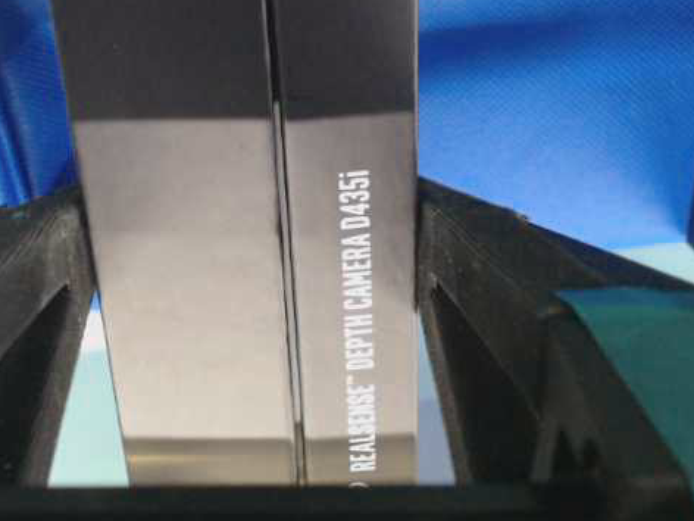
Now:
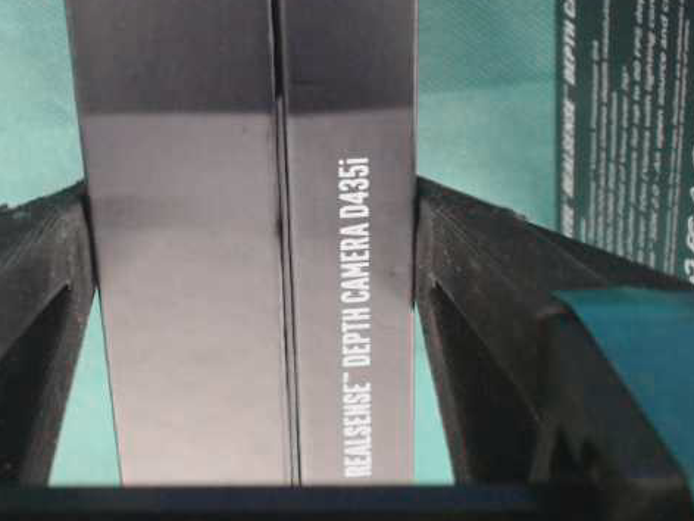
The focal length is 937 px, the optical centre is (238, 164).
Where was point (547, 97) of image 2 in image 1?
out of view
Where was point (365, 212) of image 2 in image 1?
moved
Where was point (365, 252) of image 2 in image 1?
moved
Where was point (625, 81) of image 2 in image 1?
out of view
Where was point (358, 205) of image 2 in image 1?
moved
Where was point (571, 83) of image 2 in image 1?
out of view
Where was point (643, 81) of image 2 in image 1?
out of view
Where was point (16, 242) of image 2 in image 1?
on the gripper
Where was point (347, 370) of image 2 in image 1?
moved
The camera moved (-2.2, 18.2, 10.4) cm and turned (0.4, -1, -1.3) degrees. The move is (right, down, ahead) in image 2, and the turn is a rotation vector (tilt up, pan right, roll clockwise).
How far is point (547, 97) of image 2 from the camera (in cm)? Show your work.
In image 1: out of view, so can't triangulate
Depth by eye ≈ 25.6 cm
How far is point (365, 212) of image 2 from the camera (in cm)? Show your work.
In image 1: it moved, so can't triangulate
Depth by eye ≈ 14.6 cm
